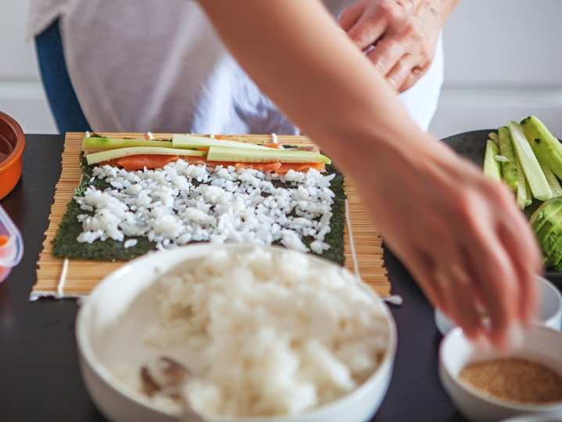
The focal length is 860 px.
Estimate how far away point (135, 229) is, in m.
0.636
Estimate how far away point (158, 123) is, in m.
0.863
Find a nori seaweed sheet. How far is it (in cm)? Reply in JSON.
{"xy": [144, 243], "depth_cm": 62.5}
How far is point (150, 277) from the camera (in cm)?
51.0
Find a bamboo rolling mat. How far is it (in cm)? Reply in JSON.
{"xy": [95, 271], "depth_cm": 59.7}
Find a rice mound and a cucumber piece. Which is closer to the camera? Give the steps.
Rice mound: at (270, 332), depth ≈ 45.2 cm
Cucumber piece: at (264, 156), depth ≈ 73.8 cm
Depths: 45.2 < 73.8
Closer to the camera: rice mound
